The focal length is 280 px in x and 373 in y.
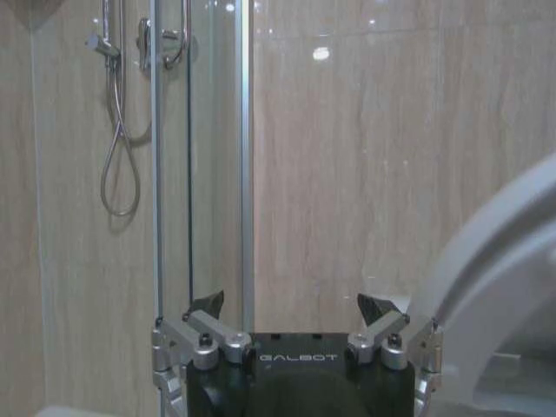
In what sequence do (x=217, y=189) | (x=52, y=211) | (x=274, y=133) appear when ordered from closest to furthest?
(x=217, y=189), (x=274, y=133), (x=52, y=211)

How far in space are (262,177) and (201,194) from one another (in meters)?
0.305

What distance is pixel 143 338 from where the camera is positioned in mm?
1009

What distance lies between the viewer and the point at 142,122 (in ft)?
3.291

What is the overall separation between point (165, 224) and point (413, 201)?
72.7 cm

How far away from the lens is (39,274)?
1.082 meters

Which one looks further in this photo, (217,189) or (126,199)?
(126,199)

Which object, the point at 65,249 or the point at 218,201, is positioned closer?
the point at 218,201

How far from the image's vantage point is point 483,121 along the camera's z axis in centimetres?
85.2

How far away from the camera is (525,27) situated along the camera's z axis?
82.1 centimetres

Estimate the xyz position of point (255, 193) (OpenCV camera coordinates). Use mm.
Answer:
(-84, -50, 976)

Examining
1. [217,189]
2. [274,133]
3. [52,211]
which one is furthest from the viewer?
[52,211]

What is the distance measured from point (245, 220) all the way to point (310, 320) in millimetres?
331

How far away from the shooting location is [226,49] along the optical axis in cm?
88.2

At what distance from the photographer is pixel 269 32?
0.957m

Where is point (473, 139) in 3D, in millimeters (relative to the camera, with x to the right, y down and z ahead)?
(593, -168, 858)

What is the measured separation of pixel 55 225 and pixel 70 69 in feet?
1.471

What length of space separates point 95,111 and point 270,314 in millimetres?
854

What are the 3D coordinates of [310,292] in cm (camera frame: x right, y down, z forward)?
(10.1, 20.0, 94.0)

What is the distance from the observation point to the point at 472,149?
859mm

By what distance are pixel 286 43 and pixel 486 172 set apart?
0.705 m

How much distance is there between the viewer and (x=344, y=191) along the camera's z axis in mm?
921
